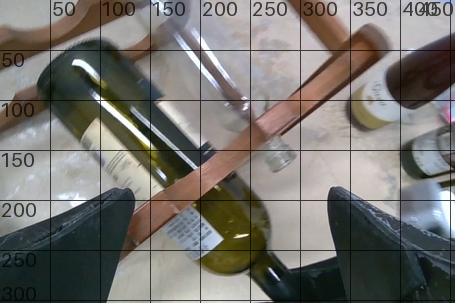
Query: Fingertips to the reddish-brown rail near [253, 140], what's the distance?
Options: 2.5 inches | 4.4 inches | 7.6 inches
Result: 2.5 inches
